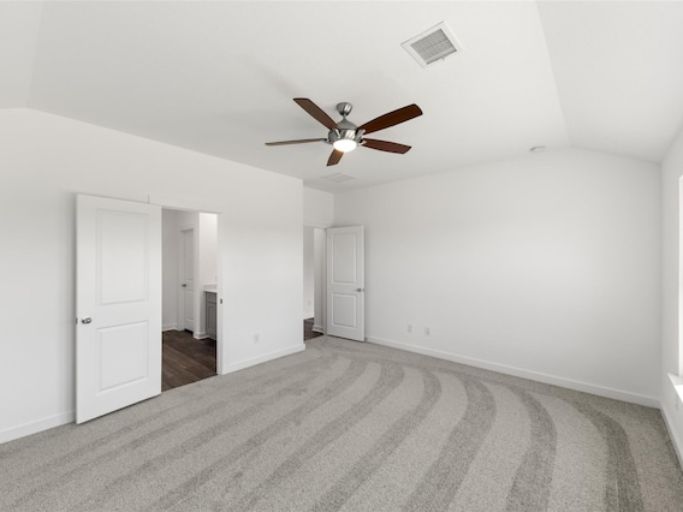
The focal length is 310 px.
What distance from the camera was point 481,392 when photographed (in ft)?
11.1

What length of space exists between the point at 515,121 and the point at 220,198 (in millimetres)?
3318

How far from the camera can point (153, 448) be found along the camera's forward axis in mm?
2312

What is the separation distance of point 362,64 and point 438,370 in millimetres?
3596

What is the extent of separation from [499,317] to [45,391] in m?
4.86

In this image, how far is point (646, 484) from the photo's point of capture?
6.79 feet

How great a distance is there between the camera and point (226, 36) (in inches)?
67.3

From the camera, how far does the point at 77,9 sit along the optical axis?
1494mm

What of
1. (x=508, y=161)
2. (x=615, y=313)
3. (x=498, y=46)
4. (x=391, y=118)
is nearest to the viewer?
(x=498, y=46)

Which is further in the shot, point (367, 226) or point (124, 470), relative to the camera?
point (367, 226)

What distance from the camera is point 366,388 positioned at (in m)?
3.43

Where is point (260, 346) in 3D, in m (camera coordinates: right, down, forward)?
(-1.15, 1.28, 4.29)

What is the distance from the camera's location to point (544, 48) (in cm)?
182

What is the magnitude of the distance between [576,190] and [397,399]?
121 inches

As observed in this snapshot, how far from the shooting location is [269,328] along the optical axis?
4.43 metres

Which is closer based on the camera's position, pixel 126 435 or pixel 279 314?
pixel 126 435

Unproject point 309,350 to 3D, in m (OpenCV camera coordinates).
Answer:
(-0.51, 1.50, 4.88)

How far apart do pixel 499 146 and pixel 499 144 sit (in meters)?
0.04

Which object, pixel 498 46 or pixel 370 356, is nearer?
pixel 498 46

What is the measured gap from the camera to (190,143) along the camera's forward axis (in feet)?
11.0

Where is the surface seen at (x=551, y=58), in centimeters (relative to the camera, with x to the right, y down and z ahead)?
(127, -120, 190)

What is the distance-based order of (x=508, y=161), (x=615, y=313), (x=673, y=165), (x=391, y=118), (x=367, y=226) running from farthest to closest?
(x=367, y=226) > (x=508, y=161) > (x=615, y=313) > (x=673, y=165) > (x=391, y=118)

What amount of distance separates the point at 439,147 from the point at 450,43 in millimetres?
1781
